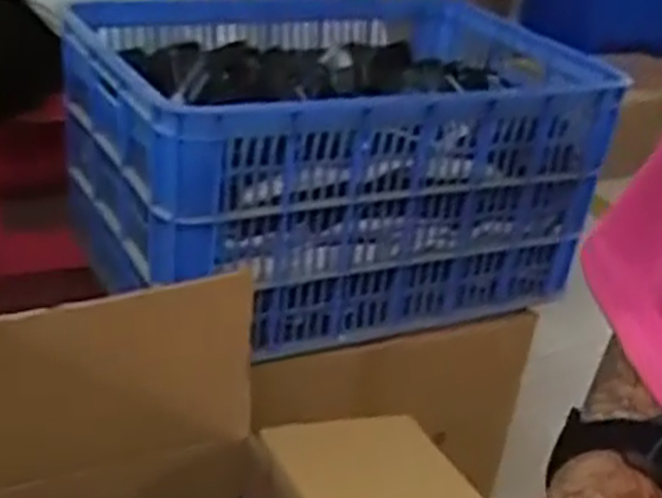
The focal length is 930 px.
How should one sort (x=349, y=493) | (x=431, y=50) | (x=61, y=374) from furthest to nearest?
(x=431, y=50) > (x=349, y=493) > (x=61, y=374)

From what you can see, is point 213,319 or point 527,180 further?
point 527,180

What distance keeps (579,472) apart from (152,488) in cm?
58.8

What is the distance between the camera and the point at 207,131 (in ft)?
2.785

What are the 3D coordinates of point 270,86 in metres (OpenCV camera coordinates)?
(-0.072, -0.191, 1.112)

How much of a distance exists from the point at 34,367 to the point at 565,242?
66.9cm

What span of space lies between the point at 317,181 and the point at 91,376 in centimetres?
30.8

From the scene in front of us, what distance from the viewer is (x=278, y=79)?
1.127 meters

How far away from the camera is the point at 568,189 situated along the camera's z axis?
112.8 cm

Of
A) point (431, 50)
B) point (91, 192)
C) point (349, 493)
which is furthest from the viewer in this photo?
point (431, 50)

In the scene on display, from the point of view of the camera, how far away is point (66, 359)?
784mm

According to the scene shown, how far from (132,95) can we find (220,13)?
0.367m

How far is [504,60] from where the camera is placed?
1.237 meters

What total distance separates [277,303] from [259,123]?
21.7cm

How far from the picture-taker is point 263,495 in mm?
890

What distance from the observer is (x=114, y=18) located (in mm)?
1162

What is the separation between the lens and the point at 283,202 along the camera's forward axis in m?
0.953

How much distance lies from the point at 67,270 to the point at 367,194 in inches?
34.32

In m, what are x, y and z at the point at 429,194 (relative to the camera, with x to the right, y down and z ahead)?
(0.108, -0.060, 1.033)

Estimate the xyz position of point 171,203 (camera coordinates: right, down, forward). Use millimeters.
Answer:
(-152, -43, 893)

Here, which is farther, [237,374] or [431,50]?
[431,50]

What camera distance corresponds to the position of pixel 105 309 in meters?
0.779
